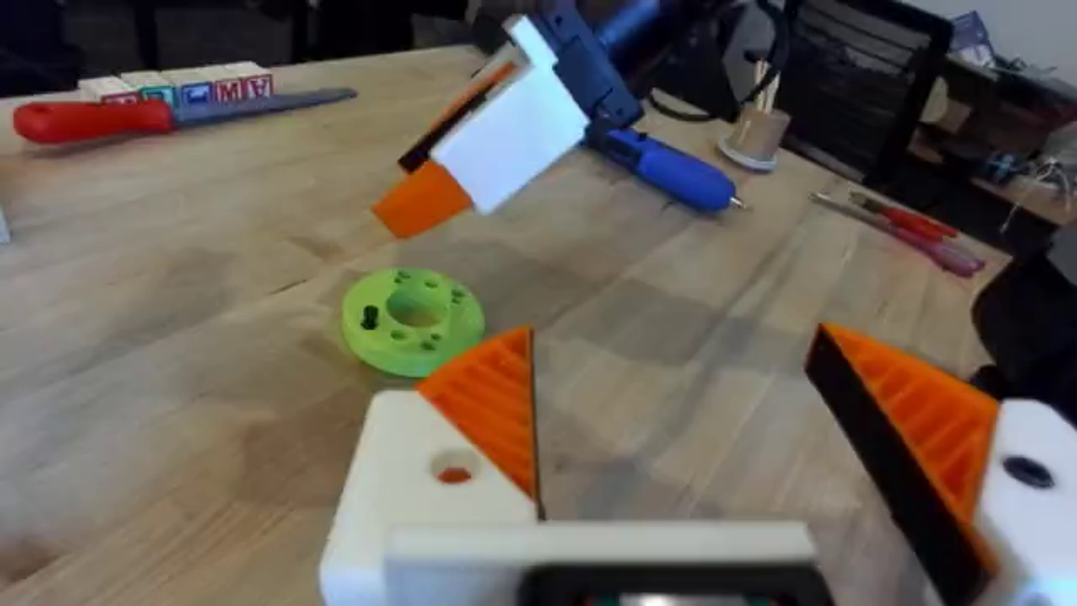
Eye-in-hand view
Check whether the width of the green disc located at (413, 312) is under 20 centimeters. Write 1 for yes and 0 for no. 1
